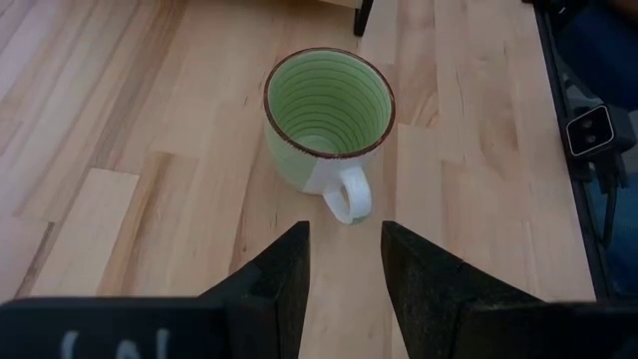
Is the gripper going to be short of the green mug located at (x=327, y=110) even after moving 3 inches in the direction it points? Yep.
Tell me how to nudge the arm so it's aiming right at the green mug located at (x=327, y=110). Left by 0.2 inches, then up by 0.8 inches.
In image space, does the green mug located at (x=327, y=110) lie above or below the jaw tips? Above.
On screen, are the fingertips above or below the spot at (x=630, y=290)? Above.
